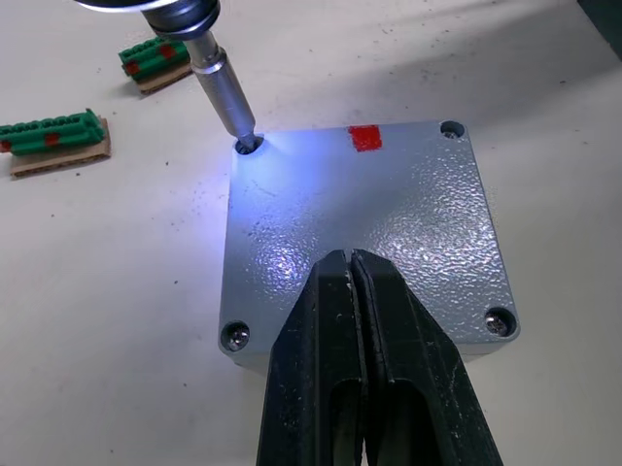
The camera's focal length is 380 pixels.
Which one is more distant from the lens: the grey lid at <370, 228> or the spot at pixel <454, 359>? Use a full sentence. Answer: Ranking the grey lid at <370, 228> and the spot at pixel <454, 359> by depth, the farther comes out as the grey lid at <370, 228>.
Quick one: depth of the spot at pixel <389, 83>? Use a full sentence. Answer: Relative to the camera, the spot at pixel <389, 83> sits at a depth of 8.2 in.
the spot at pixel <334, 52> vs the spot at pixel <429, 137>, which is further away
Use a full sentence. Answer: Comparing the spot at pixel <334, 52> with the spot at pixel <429, 137>, the object at greater depth is the spot at pixel <334, 52>.
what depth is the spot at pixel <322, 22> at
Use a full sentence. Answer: The depth of the spot at pixel <322, 22> is 9.3 in.
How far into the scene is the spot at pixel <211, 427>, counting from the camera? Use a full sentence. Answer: The distance from the camera to the spot at pixel <211, 427> is 5.3 in.
